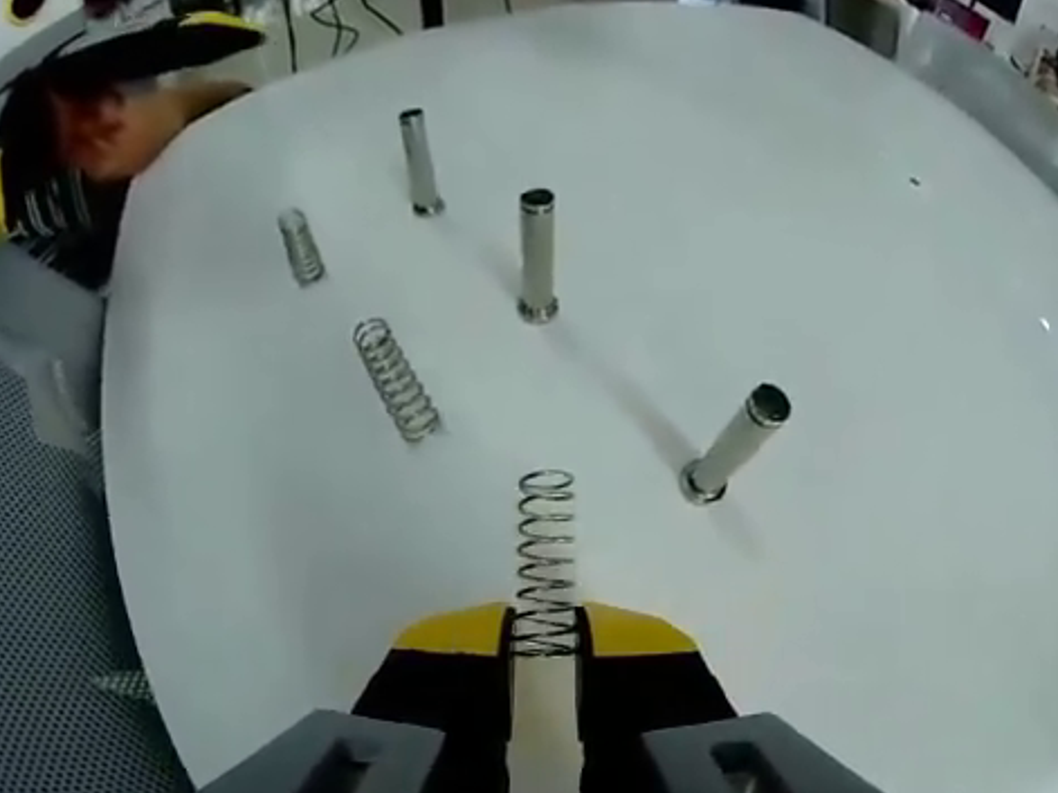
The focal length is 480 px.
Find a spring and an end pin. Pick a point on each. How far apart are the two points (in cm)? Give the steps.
Spring: at (544, 533), depth: about 15.1 cm
End pin: at (733, 445), depth: about 12.5 cm
Offset across the image: about 6.1 cm
Depth offset = 15.1 - 12.5 = 2.6 cm
Distance = sqrt(offset across the image^2 + depth offset^2) = sqrt(6.1^2 + 2.6^2) = 6.6 cm
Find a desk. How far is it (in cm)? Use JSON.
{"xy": [870, 207], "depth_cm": 25.0}
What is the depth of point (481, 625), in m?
0.096
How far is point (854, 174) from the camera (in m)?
0.273
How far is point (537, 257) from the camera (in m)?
0.169
